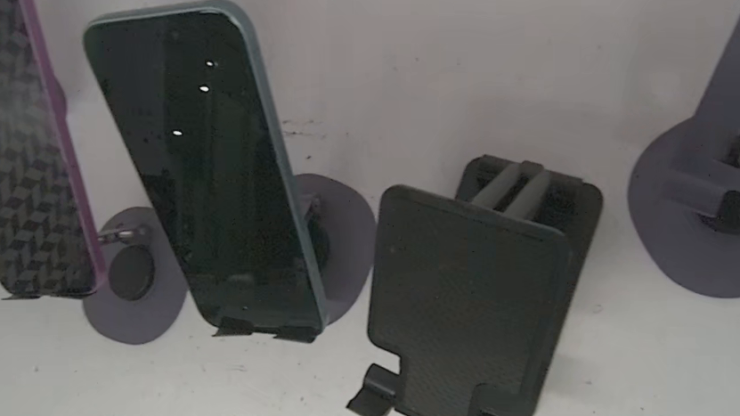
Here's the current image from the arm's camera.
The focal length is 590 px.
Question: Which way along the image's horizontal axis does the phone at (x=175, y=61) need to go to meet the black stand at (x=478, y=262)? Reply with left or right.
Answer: Right.

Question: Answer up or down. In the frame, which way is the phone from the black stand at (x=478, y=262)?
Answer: Up.

